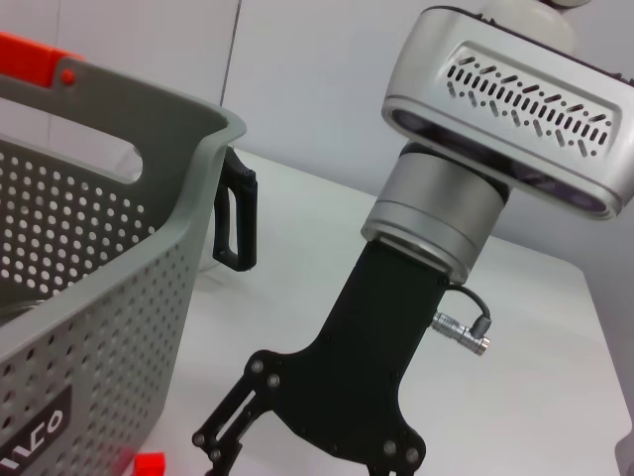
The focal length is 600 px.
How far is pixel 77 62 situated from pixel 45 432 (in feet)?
0.737

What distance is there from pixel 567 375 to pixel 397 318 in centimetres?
38.2

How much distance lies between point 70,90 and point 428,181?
224 millimetres

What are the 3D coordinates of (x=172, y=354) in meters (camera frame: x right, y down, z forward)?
(-0.079, 0.065, 0.347)

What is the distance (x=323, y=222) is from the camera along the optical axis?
30.19 inches

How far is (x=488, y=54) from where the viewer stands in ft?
0.756

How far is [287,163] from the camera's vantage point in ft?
3.155

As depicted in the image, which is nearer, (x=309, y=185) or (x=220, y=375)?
(x=220, y=375)

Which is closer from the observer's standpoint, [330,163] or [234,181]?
[234,181]

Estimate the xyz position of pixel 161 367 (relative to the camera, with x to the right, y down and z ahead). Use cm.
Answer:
(-8.2, 6.9, 33.4)

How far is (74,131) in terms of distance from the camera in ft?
2.034

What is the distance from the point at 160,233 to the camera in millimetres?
259

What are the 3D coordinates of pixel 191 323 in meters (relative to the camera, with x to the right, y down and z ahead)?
(-0.097, 0.067, 0.493)

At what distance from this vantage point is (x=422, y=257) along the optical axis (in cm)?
26.9

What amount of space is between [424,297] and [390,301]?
1.5 cm

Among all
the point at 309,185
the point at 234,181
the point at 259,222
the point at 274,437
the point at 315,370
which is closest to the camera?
the point at 315,370

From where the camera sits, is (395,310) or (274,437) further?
(274,437)

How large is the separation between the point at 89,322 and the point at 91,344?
12mm

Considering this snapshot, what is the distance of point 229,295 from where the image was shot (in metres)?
0.548

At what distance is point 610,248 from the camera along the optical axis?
889 mm

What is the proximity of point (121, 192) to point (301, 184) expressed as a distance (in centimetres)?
52.7

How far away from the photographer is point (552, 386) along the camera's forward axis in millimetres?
553

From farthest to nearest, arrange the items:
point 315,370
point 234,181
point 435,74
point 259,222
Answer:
point 259,222 > point 234,181 > point 315,370 > point 435,74
